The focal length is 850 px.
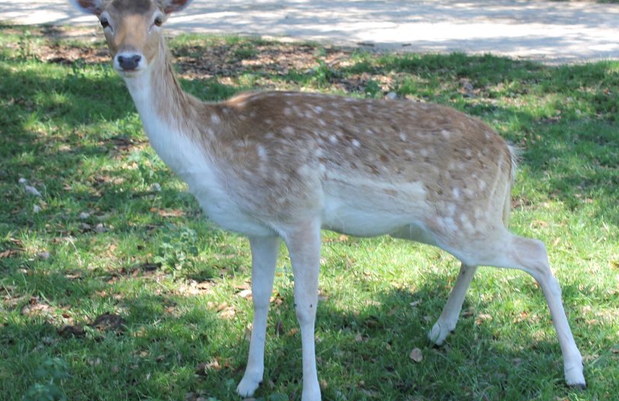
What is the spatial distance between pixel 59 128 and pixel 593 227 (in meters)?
5.23

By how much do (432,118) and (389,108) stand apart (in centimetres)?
26

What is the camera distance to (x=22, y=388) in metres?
4.70

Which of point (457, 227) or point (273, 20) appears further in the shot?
point (273, 20)

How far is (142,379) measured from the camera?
4835 millimetres

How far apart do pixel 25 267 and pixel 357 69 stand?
18.3 feet

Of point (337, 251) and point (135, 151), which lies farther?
point (135, 151)

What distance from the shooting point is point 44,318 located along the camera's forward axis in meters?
5.46

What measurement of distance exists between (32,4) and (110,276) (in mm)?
11000

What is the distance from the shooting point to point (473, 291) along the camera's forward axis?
223 inches

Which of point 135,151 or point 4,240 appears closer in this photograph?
point 4,240

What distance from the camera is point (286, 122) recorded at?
15.0ft

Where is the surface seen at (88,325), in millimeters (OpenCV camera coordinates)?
(-1410, 797, 5407)

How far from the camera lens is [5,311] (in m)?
5.52

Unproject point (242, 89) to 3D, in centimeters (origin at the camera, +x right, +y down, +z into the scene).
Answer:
(-77, -129, 981)

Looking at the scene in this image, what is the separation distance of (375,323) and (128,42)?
2.38 m

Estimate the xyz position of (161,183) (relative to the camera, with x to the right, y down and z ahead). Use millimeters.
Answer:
(-1336, -158, 7657)

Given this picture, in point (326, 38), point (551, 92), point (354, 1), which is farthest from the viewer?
point (354, 1)

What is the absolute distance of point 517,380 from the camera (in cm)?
470

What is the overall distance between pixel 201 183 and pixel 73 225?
2.79 meters

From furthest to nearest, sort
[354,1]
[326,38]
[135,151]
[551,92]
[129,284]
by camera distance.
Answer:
[354,1]
[326,38]
[551,92]
[135,151]
[129,284]

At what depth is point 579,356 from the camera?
15.3 feet

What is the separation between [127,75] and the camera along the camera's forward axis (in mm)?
4251
